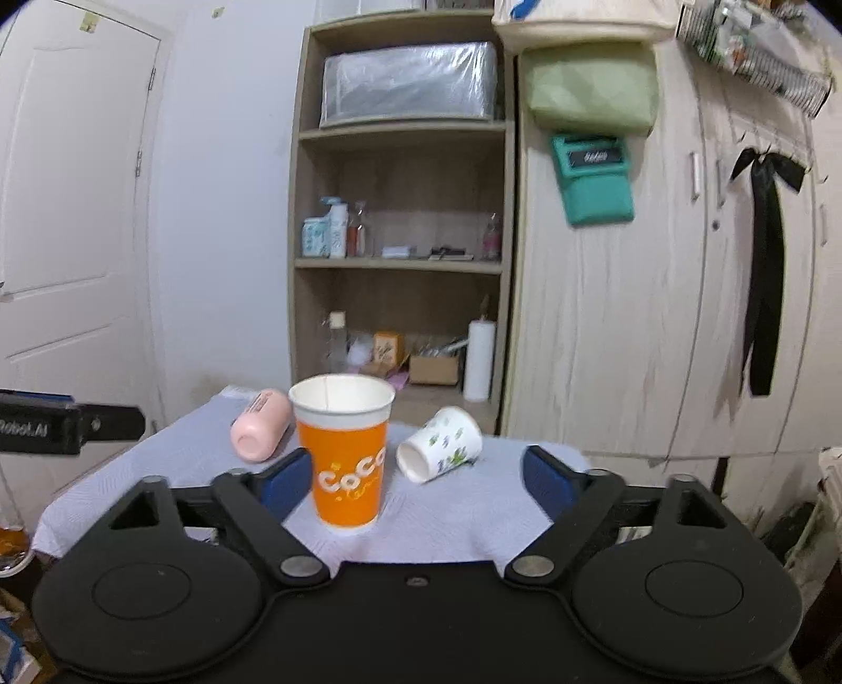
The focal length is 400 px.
| the white floral cup overall length | 10.5 centimeters |
| the white floral cup distance from lens | 43.1 centimeters |
| the white floral cup physical width | 6.2 centimeters |
